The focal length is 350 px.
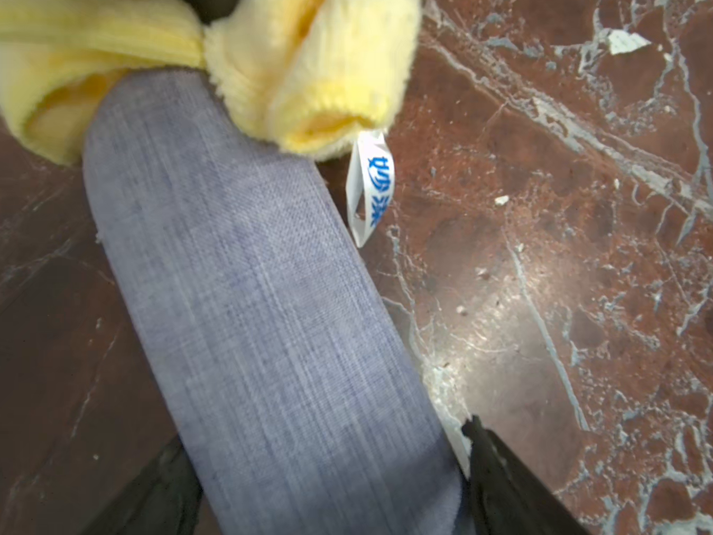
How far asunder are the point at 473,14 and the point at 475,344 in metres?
0.115

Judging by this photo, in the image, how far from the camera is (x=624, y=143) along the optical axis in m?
0.140

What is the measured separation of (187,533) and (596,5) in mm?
209

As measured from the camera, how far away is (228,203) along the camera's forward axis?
77 mm

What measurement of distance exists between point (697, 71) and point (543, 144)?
7.1 centimetres

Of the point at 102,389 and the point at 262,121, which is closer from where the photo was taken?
the point at 262,121

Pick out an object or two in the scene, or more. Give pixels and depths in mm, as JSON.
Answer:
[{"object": "gray eyeglass case", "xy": [260, 306], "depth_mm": 77}, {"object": "yellow cloth", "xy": [311, 43], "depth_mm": 62}]

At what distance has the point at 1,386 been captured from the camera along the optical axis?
0.354ft

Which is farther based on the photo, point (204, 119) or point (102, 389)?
point (102, 389)

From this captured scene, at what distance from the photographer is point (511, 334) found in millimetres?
132

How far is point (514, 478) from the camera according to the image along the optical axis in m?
0.074

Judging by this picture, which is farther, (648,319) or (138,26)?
(648,319)

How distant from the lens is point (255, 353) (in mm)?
76

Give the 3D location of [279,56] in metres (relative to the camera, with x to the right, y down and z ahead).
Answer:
(-0.015, -0.039, 0.068)

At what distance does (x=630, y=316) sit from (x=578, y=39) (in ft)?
0.327

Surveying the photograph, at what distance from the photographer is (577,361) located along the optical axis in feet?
0.442

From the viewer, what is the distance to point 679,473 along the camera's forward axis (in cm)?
13.8

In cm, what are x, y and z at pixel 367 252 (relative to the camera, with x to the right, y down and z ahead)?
(0.3, -0.5, 12.6)
